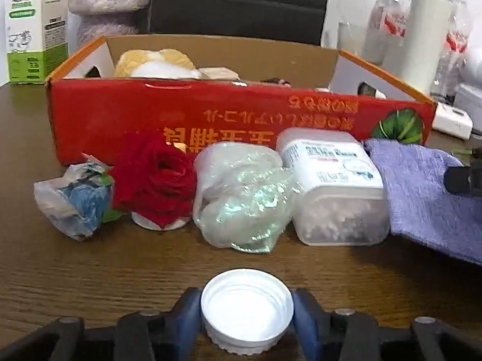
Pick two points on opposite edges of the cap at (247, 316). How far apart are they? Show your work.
True size: about 3.8 cm
Edge pixels: (244, 268), (251, 355)
Size in pixels = sqrt((251 - 244)^2 + (355 - 268)^2) = 87 px
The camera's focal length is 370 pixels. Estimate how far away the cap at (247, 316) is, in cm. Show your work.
Depth = focal length * true size / size in pixels = 370 * 3.8 / 87 = 16.2 cm
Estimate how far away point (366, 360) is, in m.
0.077
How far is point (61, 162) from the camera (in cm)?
26.9
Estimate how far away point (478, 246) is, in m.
0.178
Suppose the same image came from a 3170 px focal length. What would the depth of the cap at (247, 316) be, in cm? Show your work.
Depth = focal length * true size / size in pixels = 3170 * 3.8 / 87 = 138.5 cm
